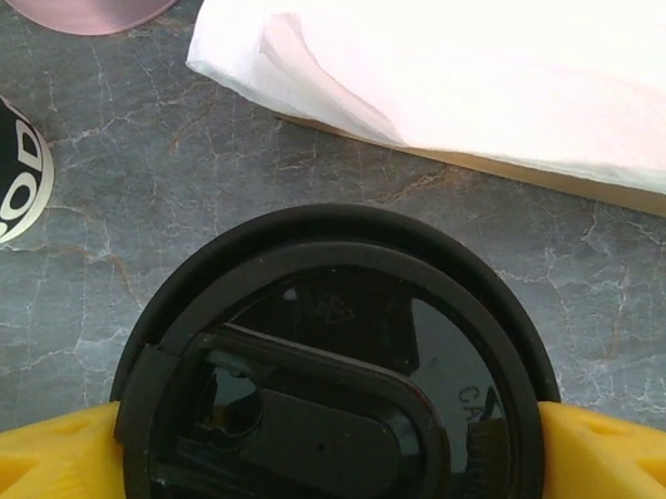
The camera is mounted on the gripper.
Question: Homework: in the wrist camera image, how far above or below the gripper axis is the lid near (333, 379), in inches?
Answer: up by 0.6

Question: Estimate how much forward motion is left before the fingertips come level with the napkins near (493, 59). [inches]
Answer: 4.1

Question: I need to line up with the napkins near (493, 59). How far sideways, in inches?
Answer: right by 2.0

